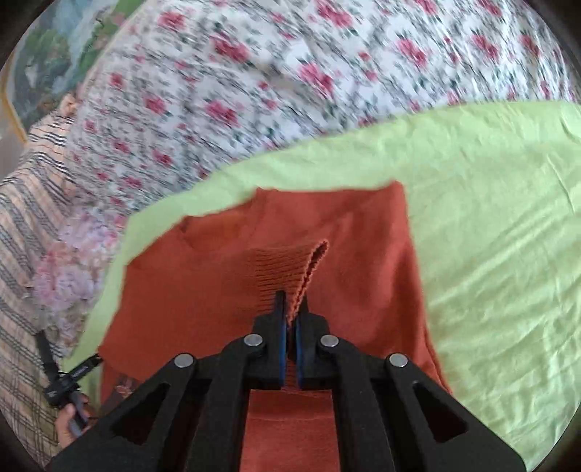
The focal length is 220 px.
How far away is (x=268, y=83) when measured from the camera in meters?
0.237

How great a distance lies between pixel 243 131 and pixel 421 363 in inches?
13.54

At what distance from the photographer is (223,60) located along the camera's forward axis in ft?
0.692

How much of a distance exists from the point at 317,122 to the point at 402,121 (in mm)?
115

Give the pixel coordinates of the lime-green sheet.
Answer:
(490, 225)

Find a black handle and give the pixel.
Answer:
(69, 381)

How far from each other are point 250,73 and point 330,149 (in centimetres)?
14.9

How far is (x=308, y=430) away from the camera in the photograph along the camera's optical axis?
12.7cm

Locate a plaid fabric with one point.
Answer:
[25, 225]

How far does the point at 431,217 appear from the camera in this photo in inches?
7.04

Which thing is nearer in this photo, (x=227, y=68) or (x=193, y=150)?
(x=227, y=68)

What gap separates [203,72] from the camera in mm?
222

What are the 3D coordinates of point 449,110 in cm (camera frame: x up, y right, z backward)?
(16.9, 20.9, -19.8)

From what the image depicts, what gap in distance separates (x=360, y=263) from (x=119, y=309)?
1.314 ft

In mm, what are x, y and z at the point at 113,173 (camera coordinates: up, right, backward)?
(153, -402, -375)

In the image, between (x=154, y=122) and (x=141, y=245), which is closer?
(x=154, y=122)

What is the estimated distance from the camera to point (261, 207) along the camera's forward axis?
25.5 centimetres

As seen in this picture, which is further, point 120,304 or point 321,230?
point 120,304

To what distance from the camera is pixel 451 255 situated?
6.12 inches

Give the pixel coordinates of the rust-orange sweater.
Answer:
(225,276)

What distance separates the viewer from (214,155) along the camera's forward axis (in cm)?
33.3
